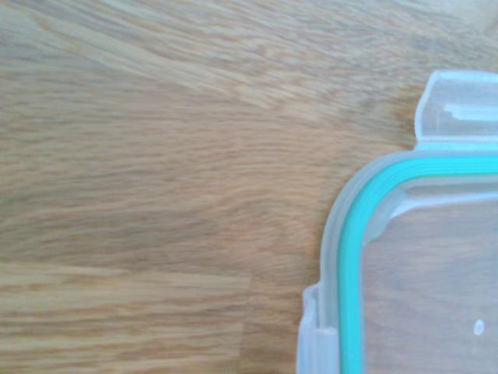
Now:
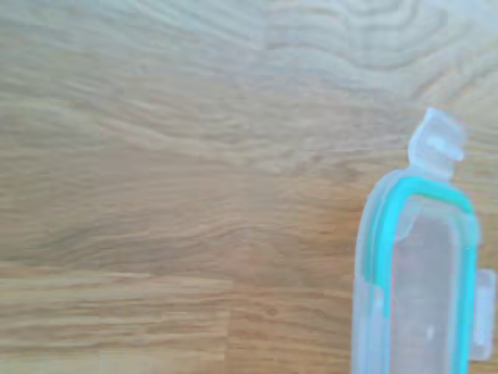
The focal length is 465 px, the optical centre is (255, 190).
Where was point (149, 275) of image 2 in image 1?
[125, 270]
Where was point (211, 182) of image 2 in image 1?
[221, 132]
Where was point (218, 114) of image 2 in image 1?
[234, 27]
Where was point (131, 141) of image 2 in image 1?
[98, 58]
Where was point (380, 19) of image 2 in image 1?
out of view
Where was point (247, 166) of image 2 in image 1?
[274, 110]
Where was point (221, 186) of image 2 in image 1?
[235, 138]
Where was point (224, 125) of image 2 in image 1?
[242, 46]
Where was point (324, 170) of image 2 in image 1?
[377, 122]
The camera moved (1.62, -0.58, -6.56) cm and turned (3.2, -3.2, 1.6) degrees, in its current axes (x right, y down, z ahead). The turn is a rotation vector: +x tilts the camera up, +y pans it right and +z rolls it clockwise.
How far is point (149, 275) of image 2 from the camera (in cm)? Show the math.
Match in image 1: (125, 270)
Lens distortion: small
Without the rotation = (125, 270) rotated by (-3.2, 3.2, -1.6) degrees = (154, 299)
Parallax in y = 299 - 275 = 24 px
Pixels from centre = 299 - 190 = 109 px
Depth = (focal length · move down - pixels from centre · move ahead) / parallax = (465 · (-0.58) - 109 · (-6.56)) / 24 = (-269.7 - (-715.04)) / 24 = 445.34 / 24 = 18.6 cm
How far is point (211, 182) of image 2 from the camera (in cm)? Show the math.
Match in image 1: (221, 132)
Lens distortion: small
Without the rotation = (221, 132) rotated by (-3.2, 3.2, -1.6) degrees = (246, 159)
Parallax in x = 246 - 211 = 35 px
Pixels from centre = 246 - 255 = -9 px
Depth = (focal length · move right - pixels from centre · move ahead) / parallax = (465 · 1.62 - (-9) · (-6.56)) / 35 = (753.3 - 59.04) / 35 = 694.26 / 35 = 19.8 cm
